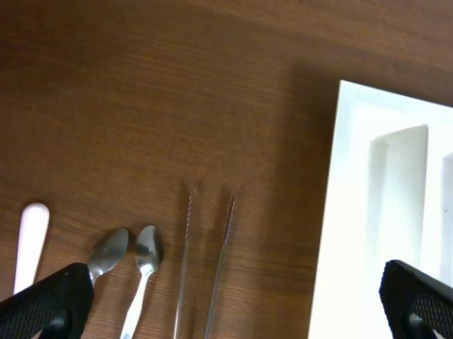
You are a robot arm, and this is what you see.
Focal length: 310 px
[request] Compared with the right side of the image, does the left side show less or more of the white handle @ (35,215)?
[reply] more
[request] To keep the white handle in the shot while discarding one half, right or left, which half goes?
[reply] right
